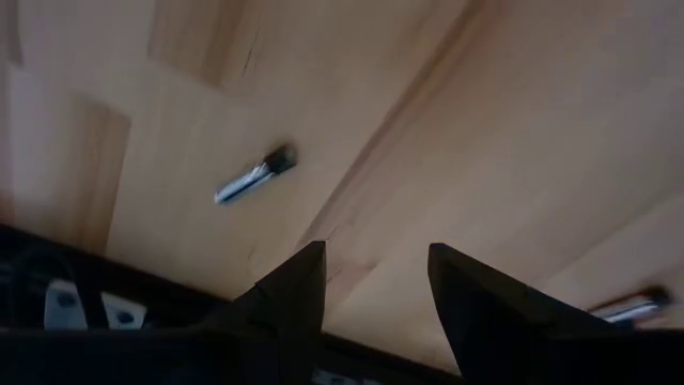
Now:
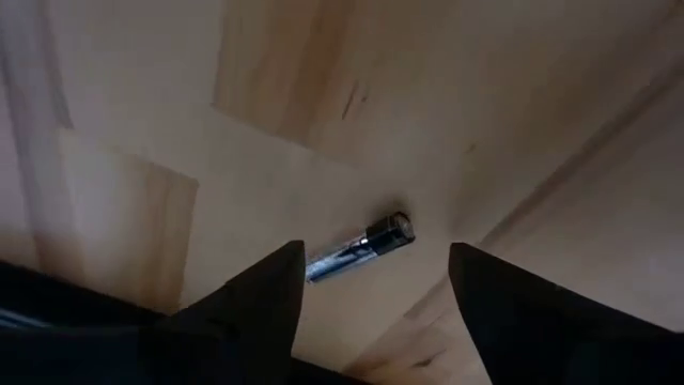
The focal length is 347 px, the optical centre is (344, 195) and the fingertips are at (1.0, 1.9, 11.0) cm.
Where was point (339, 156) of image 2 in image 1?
[242, 99]
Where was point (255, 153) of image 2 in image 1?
[180, 96]
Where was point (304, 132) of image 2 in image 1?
[216, 79]
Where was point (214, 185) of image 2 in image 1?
[145, 123]
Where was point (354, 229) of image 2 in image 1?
[256, 158]
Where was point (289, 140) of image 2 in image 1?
[205, 86]
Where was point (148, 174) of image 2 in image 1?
[88, 112]
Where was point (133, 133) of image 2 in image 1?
[79, 75]
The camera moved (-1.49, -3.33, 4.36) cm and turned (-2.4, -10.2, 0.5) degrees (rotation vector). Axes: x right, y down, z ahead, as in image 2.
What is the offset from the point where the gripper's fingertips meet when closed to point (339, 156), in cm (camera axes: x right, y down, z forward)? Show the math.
Match in image 1: (242, 99)
Lens distortion: small
Without the rotation = (242, 99) rotated by (2.4, 10.2, -0.5) degrees = (305, 87)
Parallax in y = 87 − 156 = -69 px
Pixels from centre = 87 − 195 = -108 px
Depth = (focal length × move down − pixels from centre × move ahead) / parallax = (347 × (-3.33) − (-108) × 4.36) / (-69) = (-1155.51 − (-470.88)) / (-69) = -684.63 / (-69) = 9.9 cm
Right of the camera = (x − centre x) × depth / focal length = (339 − 344) × 9.9 / 347 = -0.1 cm
Down from the camera = (y − centre y) × depth / focal length = (156 − 195) × 9.9 / 347 = -1.1 cm
Offset = (right, down, depth) − fingertips = (-0.1, -1.1, 9.9) − (1.0, 1.9, 11.0) = (-1.1, -3.0, -1.1) cm
Is that point where the fingertips would close? no
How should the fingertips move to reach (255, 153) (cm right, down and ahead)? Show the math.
Match in image 1: (180, 96)
Lens distortion: small
Without the rotation = (180, 96) rotated by (2.4, 10.2, -0.5) degrees = (248, 88)
Parallax in y = 88 − 153 = -65 px
Pixels from centre = 88 − 195 = -107 px
Depth = (focal length × move down − pixels from centre × move ahead) / parallax = (347 × (-3.33) − (-107) × 4.36) / (-65) = (-1155.51 − (-466.52)) / (-65) = -688.99 / (-65) = 10.6 cm
Right of the camera = (x − centre x) × depth / focal length = (255 − 344) × 10.6 / 347 = -2.7 cm
Down from the camera = (y − centre y) × depth / focal length = (153 − 195) × 10.6 / 347 = -1.3 cm
Offset = (right, down, depth) − fingertips = (-2.7, -1.3, 10.6) − (1.0, 1.9, 11.0) = (-3.7, -3.2, -0.4) cm
Is that point where the fingertips would close? no
